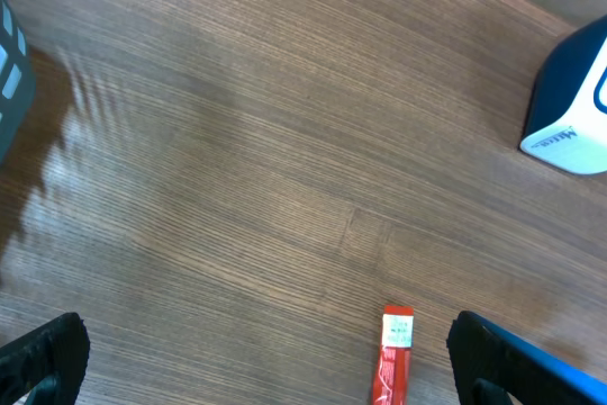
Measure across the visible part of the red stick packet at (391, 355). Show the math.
Physical span ≈ 2.7 cm
Edge pixels: (379, 354), (409, 358)
Apparent span = √((409 - 379)² + (358 - 354)²) = 30 px
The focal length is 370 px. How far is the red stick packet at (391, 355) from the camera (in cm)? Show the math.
Distance from the camera = focal length × physical span / apparent span = 370 × 2.7 / 30 = 33.3 cm
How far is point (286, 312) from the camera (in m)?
0.297
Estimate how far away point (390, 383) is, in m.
0.302
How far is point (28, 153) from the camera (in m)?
0.276
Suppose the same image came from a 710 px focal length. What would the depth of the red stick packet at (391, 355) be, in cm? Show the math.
Distance from the camera = focal length × physical span / apparent span = 710 × 2.7 / 30 = 63.9 cm
